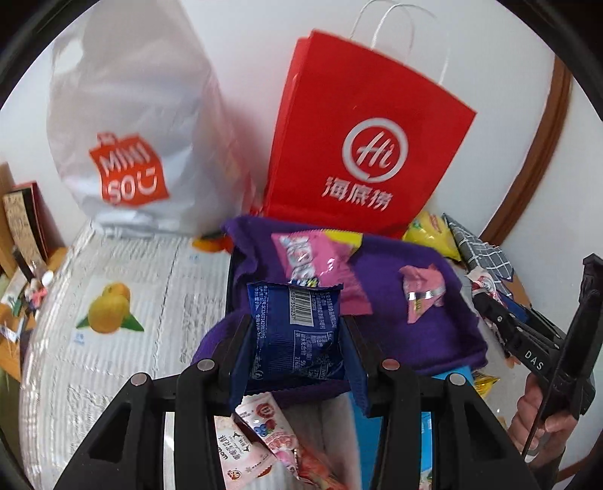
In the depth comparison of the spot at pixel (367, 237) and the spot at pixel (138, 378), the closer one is the spot at pixel (138, 378).
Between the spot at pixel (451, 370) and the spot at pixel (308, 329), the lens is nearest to the spot at pixel (308, 329).
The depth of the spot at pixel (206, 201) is 240 millimetres.
